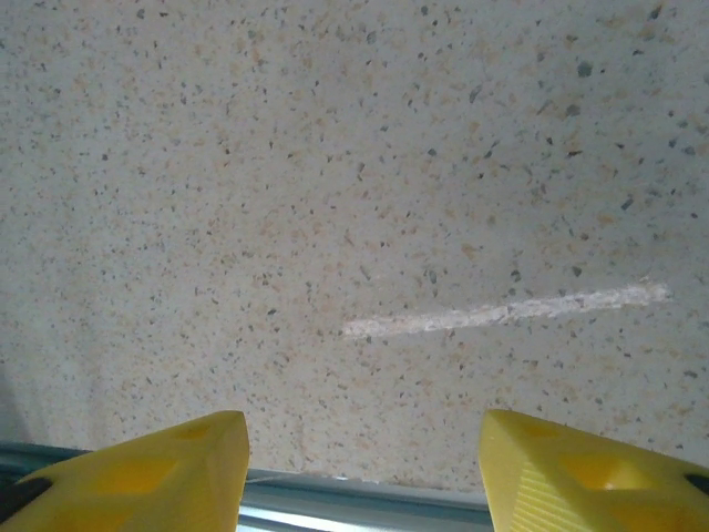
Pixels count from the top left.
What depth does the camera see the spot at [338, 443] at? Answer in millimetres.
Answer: 214 mm
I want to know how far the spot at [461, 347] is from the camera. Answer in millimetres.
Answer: 162 mm
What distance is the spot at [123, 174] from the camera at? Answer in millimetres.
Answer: 206 mm
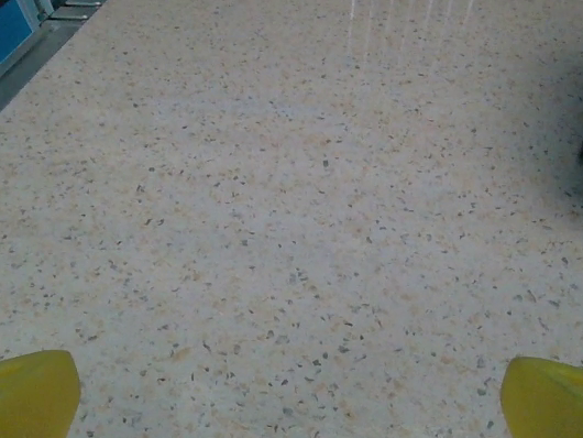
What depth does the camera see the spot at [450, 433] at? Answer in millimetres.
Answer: 152 mm
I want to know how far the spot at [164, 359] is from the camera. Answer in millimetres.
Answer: 171 mm
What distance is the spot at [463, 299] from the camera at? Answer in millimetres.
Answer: 187 mm
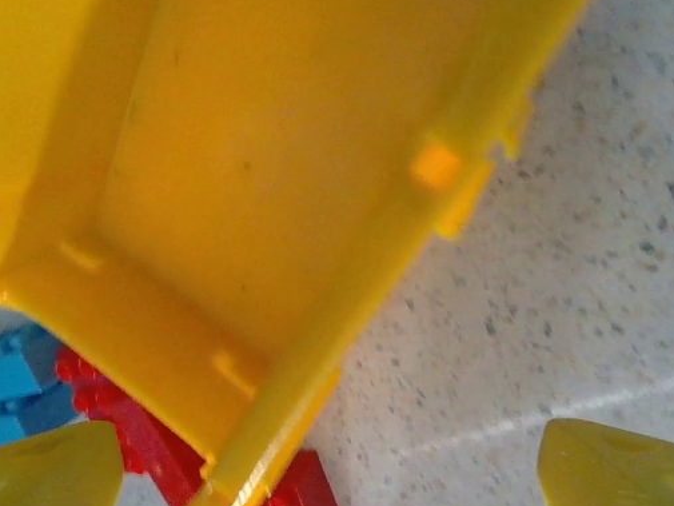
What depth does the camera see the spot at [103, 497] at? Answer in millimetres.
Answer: 86 mm
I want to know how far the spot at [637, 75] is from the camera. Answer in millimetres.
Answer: 125 mm
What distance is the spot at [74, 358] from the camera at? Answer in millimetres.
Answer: 213 mm
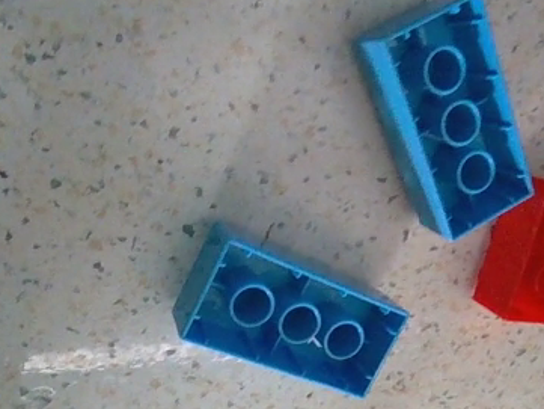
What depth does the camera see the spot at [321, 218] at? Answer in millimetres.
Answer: 187 mm
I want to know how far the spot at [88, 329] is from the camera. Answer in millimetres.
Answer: 175 mm
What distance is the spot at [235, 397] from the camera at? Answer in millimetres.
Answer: 194 mm
